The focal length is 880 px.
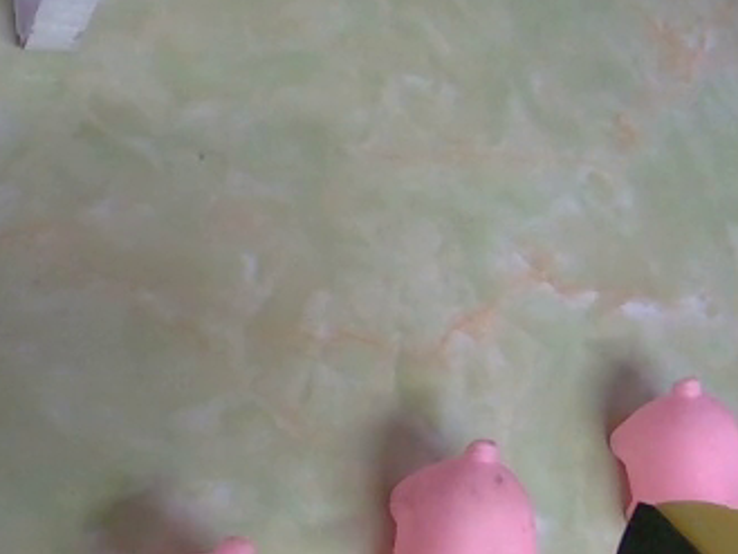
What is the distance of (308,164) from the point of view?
21.8 cm

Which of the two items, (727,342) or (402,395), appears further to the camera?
(727,342)

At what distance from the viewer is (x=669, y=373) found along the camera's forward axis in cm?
26.5

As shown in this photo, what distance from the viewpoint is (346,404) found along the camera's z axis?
0.675 feet

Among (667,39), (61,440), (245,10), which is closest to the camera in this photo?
(61,440)

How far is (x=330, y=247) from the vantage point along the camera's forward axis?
8.46 inches

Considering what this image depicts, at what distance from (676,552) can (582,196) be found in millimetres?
188

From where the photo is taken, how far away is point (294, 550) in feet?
0.62

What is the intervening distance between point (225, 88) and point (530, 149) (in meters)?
0.10

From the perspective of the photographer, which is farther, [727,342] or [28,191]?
[727,342]

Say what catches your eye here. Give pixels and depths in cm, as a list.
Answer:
- tabletop (223, 236): 20.0 cm

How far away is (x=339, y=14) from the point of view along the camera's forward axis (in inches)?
9.30

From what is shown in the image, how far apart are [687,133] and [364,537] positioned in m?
0.18

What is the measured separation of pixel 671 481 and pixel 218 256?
0.407ft

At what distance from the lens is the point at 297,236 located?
0.21 m

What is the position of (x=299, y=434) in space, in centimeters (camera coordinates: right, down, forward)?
(-1.6, 3.5, 19.7)

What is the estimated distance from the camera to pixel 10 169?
177mm

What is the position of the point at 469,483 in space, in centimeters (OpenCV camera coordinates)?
(2.0, 4.3, 19.0)
